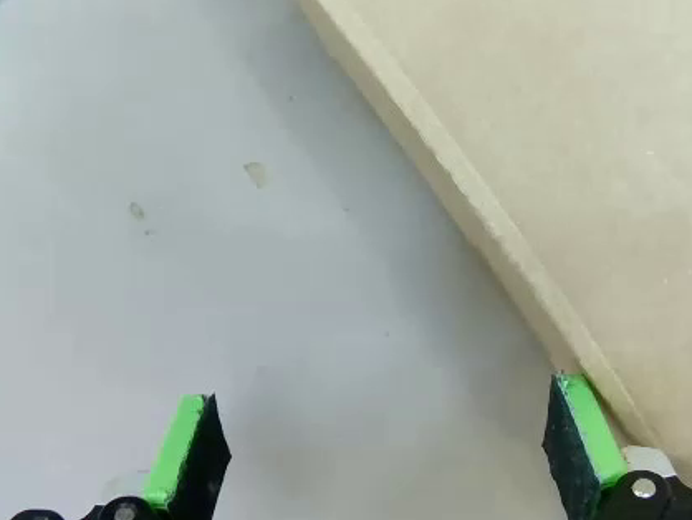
How big is the depth gap between the surface at column 7, row 90 and the surface at column 528, row 77? Answer in centimetres.
16.1

Please verify whether the lens is less than 46 cm from the surface at column 187, row 154. Yes or no?
Yes.

Estimate the camera's range to the surface at column 449, row 118. Answer in centimetres.
13.5

Depth of the surface at column 472, row 333 from the viewer? Answer in centimetres.
23.5

What depth does the camera see the surface at column 216, row 413 at? Answer in centimetres.
13.8

does the surface at column 33, row 264 sit further than 13 cm away from the lens
Yes or no?
Yes.

Estimate the real-world distance between the surface at column 449, row 118 and the surface at column 472, row 333. Answer in centimetres.
12.1

